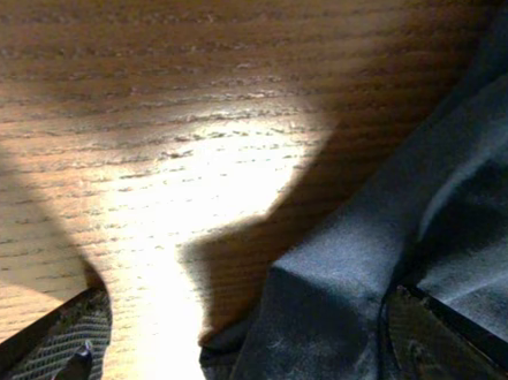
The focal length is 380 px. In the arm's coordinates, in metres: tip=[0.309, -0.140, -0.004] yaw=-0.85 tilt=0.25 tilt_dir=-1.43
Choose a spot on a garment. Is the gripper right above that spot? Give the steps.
Garment: pixel (479, 219)
Spot straight below the gripper: (240, 278)
Error right in the picture ≈ 0.054 m
Error up in the picture ≈ 0.025 m
Picture right, in the arm's axes = (cos(yaw), sin(yaw)) = (cos(-0.85), sin(-0.85)) = (0.660, -0.751)
Picture up, in the arm's axes = (-sin(yaw), cos(yaw)) = (0.751, 0.660)
Move = error right × picture right + error up × picture up = 0.054 × (0.660, -0.751) + 0.025 × (0.751, 0.660) = (0.054, -0.024) m
Goal = tip + move = (0.309, -0.140) + (0.054, -0.024) = (0.363, -0.164) m
Distance to move = √(0.054² + (-0.024)²) = 0.059 m
Lined up (within 0.02 m)? 0.059 ≥ 0.02, so no
